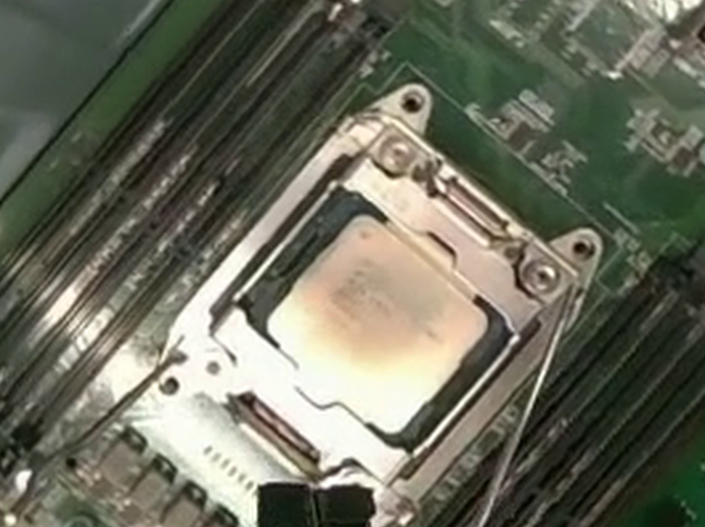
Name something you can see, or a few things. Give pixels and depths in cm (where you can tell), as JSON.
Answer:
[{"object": "cpu cover", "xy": [459, 239], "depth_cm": 26.2}, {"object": "thin wire lever", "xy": [518, 432]}]

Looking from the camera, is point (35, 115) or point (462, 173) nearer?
point (35, 115)

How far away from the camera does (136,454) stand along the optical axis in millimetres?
265

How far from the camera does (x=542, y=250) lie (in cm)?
26.5

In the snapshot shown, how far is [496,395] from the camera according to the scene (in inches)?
10.64

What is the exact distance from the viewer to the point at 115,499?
10.69 inches

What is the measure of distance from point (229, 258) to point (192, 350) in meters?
0.025

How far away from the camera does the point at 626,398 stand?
0.273 m

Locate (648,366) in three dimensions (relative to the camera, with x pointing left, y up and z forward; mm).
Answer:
(-72, -25, 271)

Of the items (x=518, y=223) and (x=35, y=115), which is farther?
(x=518, y=223)

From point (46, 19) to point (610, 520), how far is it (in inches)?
7.16

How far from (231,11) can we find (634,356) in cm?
13.1

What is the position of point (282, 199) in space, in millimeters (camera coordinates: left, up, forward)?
(18, 16, 264)

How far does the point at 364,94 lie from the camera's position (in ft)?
0.865

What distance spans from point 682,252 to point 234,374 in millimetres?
115

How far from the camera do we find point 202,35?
25.7 cm

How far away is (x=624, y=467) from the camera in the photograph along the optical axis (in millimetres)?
274
